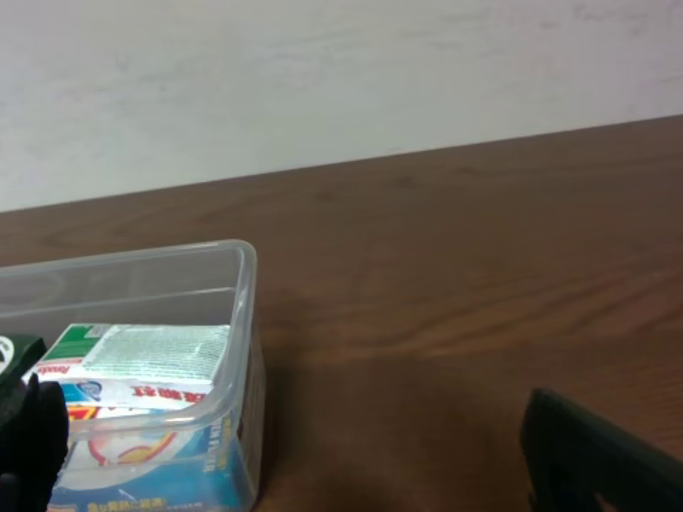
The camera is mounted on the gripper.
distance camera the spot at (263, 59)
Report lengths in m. 0.517
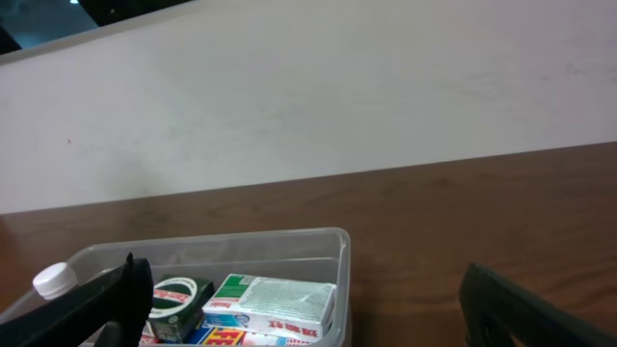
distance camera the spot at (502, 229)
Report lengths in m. 0.393
